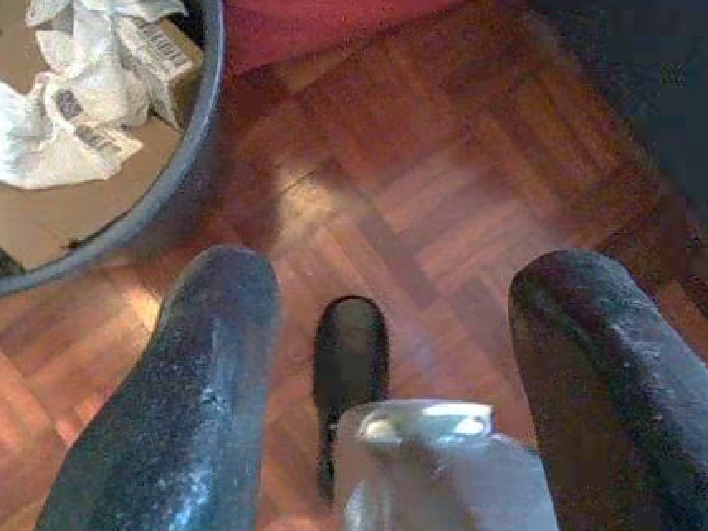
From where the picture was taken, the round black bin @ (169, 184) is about 0.369 metres away.
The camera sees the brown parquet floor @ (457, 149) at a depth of 0.676 metres.
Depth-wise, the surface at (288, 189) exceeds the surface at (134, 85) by 0.147 metres.
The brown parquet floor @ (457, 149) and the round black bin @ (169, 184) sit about 0.377 metres from each other.
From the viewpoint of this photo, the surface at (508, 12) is 0.689 metres away.
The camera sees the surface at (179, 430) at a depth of 0.062 metres.
